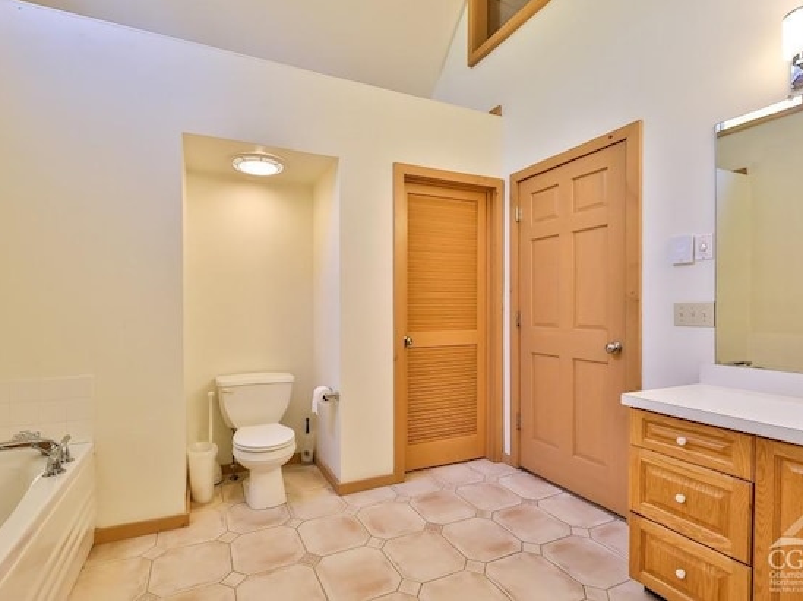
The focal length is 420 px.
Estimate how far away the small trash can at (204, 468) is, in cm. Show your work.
Opposite edges: (202, 441), (202, 504)
True size ≈ 35.6 cm
Apparent size = 504 − 441 = 63 px
Depth = focal length × true size / apparent size = 420 × 35.6 / 63 = 237.3 cm
